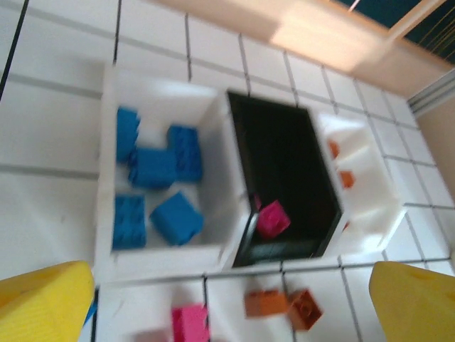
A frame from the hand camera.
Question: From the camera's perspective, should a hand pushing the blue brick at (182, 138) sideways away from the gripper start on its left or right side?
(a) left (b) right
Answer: b

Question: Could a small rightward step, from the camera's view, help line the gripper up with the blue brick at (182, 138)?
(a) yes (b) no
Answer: b

